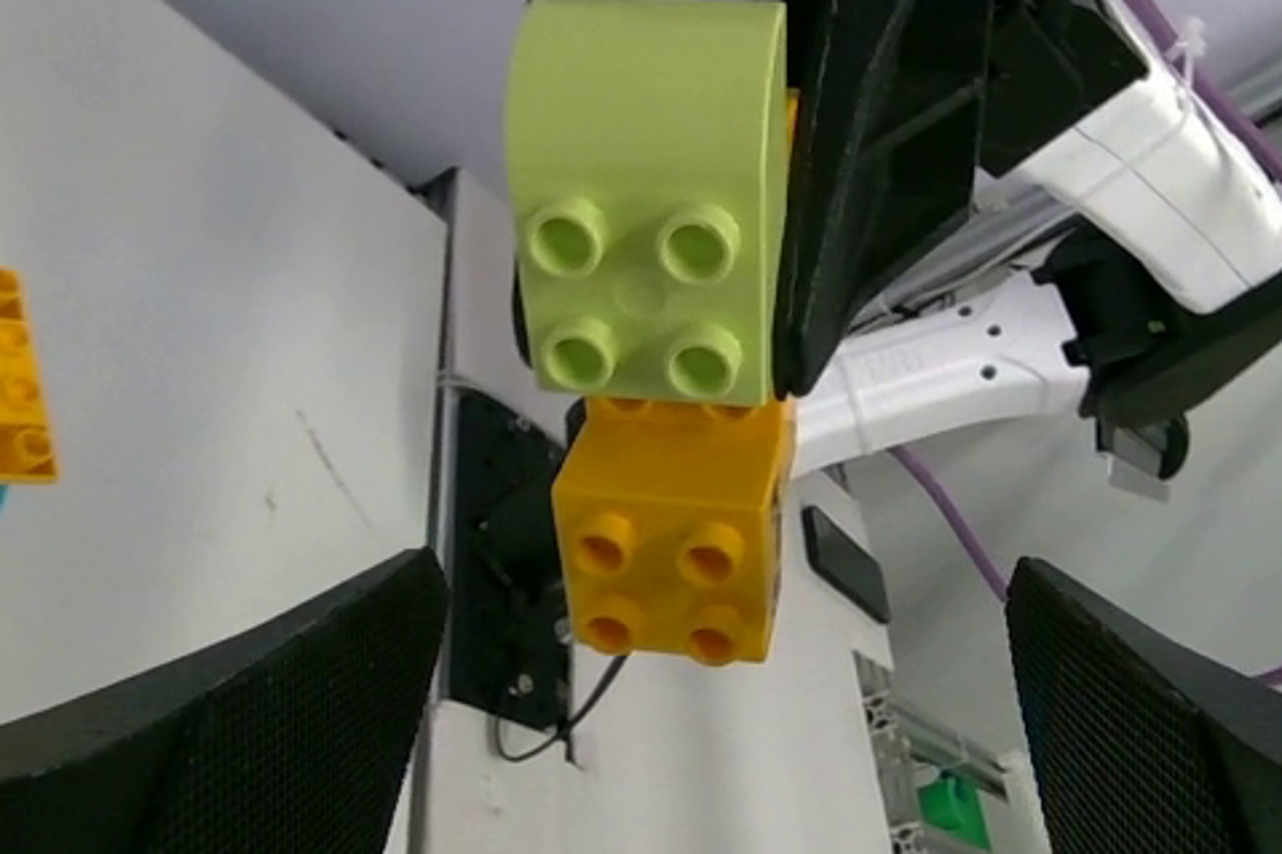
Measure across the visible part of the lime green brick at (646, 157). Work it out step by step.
True size ~ 4.8 cm
Opposite edges: (640, 397), (651, 1)
Size in the image = sqrt((651 - 640)**2 + (397 - 1)**2) = 396 px
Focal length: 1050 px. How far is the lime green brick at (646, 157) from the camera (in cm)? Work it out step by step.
Depth = focal length * true size / size in the image = 1050 * 4.8 / 396 = 12.7 cm
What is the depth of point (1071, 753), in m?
0.119
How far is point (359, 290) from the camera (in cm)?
59.6
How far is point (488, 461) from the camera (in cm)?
61.1
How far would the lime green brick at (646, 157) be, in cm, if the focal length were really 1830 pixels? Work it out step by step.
Depth = focal length * true size / size in the image = 1830 * 4.8 / 396 = 22.2 cm
